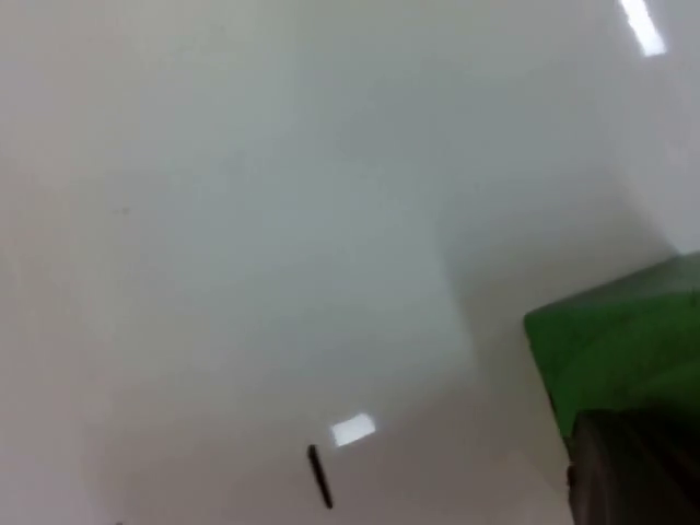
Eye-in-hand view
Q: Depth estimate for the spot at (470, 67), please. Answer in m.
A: Depth: 0.160 m.
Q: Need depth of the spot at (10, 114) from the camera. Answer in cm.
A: It's roughly 12.5 cm from the lens.
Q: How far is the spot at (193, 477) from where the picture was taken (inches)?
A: The depth is 4.9 in.
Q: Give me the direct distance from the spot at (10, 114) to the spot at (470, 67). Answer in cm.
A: About 9.9 cm, straight-line.
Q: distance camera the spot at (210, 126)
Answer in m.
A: Looks like 0.137 m.
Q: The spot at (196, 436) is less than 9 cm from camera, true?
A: Nope.
